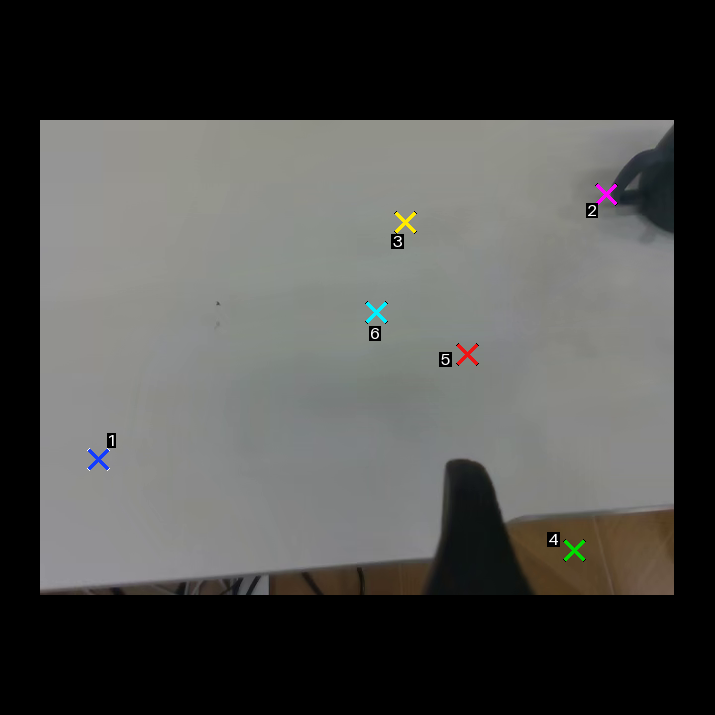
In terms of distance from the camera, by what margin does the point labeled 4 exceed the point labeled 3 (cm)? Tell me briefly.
Close to 80.8 cm.
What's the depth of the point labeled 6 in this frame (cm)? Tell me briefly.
It's roughly 54.3 cm from the lens.
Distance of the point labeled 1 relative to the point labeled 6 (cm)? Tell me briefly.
Roughly 26.0 cm in a straight line.
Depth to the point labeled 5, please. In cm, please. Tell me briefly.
It's about 52.5 cm away.
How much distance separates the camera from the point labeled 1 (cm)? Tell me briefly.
The camera is 48.7 cm from the point labeled 1.
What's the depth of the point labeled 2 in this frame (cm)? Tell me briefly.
The point labeled 2 sits about 59.8 cm away.
